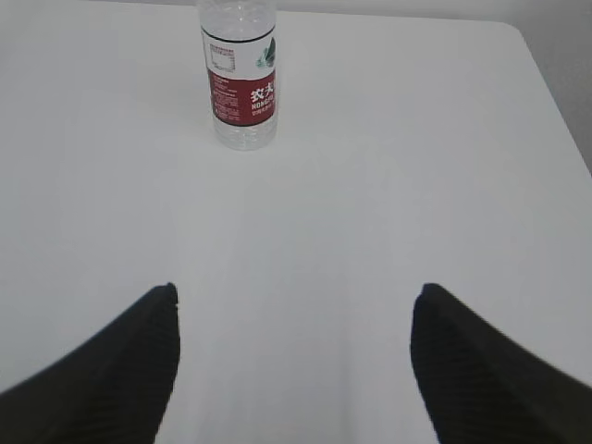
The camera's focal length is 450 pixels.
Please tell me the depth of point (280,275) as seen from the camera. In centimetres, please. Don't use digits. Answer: Thirty-seven centimetres
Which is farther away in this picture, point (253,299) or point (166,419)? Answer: Point (253,299)
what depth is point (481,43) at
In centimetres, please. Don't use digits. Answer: Sixty centimetres
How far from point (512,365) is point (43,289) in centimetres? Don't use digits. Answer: Thirty-six centimetres
